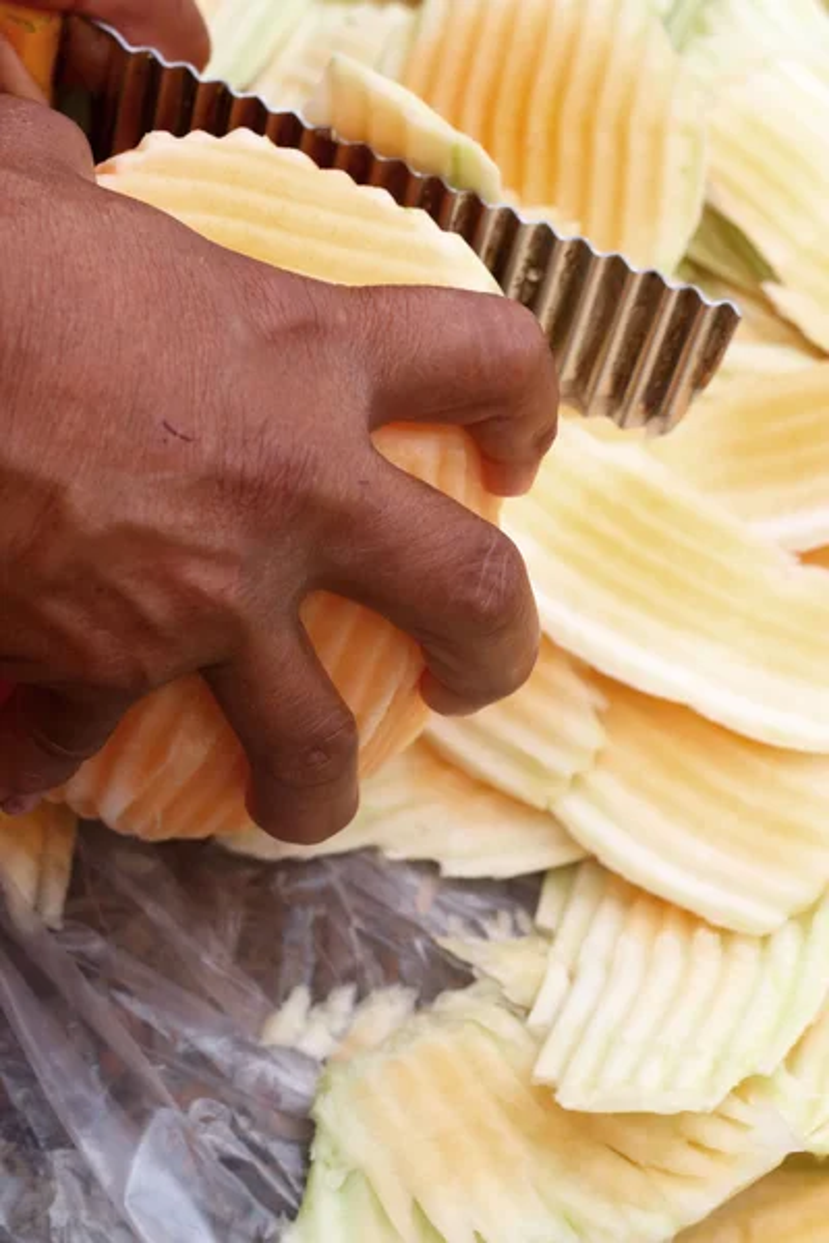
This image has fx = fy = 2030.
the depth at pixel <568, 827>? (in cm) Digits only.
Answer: 36.7
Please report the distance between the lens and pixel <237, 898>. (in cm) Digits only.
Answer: 36.0
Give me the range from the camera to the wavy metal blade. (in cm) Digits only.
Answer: 36.3
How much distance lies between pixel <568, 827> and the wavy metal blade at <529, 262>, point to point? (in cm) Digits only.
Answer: 10.2
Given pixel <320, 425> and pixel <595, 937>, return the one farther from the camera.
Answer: pixel <595, 937>
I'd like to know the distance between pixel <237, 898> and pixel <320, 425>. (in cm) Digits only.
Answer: 11.3
